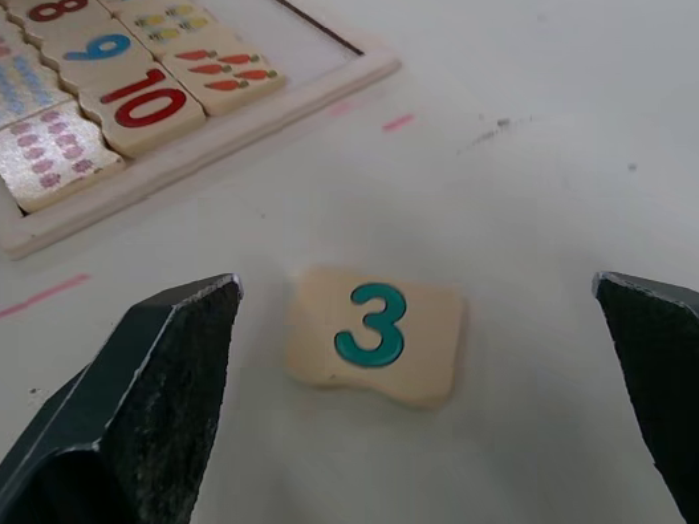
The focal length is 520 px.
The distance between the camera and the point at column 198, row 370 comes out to 82 mm.
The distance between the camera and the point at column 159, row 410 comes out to 68 mm.
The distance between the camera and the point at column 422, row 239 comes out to 129 mm.
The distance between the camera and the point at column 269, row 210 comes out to 138 mm.
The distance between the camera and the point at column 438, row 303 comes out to 116 mm.
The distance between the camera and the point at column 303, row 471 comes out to 97 mm.
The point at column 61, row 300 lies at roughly 123 mm from the camera.
